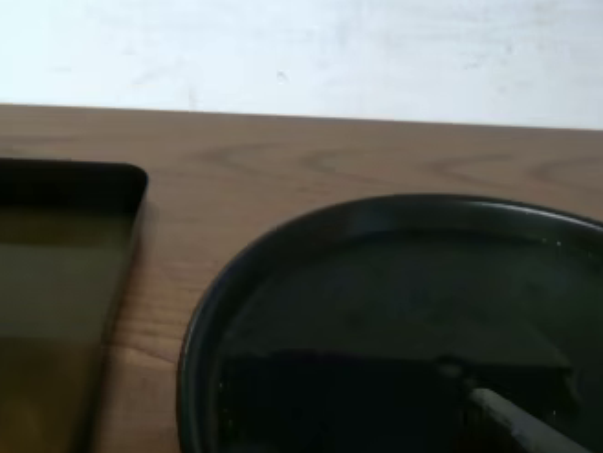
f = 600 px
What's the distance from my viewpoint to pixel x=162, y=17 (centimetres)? 54.7 cm
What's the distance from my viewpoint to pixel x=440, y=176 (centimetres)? 53.0 cm
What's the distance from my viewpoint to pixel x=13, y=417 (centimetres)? 27.2 cm
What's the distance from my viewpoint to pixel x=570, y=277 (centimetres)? 42.0 cm
